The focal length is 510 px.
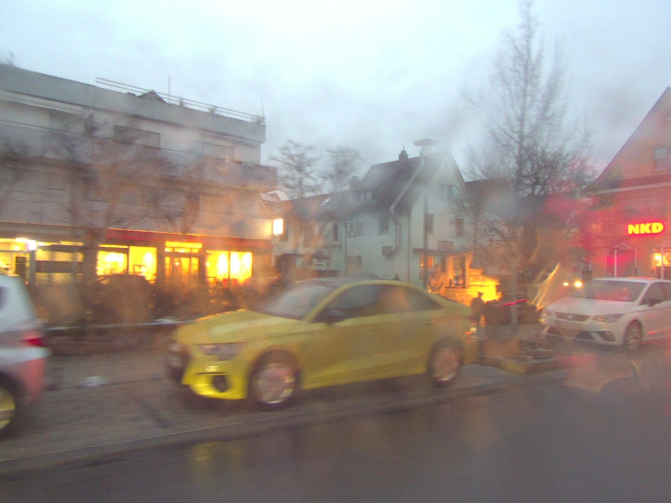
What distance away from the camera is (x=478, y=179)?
1022cm

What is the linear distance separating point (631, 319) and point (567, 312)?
1.29 meters

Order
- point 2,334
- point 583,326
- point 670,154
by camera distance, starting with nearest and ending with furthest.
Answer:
point 2,334 < point 583,326 < point 670,154

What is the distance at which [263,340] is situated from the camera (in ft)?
18.1

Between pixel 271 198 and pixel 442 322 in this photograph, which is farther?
pixel 271 198

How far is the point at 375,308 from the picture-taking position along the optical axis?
6.45m

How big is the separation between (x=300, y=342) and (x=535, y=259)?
17.1 metres

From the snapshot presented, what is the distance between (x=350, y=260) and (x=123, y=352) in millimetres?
34222

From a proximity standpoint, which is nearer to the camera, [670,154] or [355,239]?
[670,154]

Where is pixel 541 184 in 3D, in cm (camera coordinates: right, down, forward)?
(374, -118, 974)

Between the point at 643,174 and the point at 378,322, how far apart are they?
35505mm

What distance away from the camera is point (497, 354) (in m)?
8.62

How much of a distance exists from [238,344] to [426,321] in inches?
106

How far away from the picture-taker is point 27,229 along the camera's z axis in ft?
71.8

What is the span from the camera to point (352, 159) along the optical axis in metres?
11.5

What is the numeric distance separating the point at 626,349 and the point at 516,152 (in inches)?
172

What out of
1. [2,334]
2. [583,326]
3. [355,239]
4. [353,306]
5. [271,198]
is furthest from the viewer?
[271,198]

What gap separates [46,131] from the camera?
391 inches

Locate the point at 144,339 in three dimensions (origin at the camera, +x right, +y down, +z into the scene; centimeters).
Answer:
(-349, 154, 889)

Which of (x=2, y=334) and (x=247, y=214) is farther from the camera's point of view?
(x=247, y=214)

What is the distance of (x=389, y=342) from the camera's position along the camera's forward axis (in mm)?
6526

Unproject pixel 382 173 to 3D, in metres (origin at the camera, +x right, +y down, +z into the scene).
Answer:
(3.79, -6.25, 42.89)

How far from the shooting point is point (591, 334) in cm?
1057
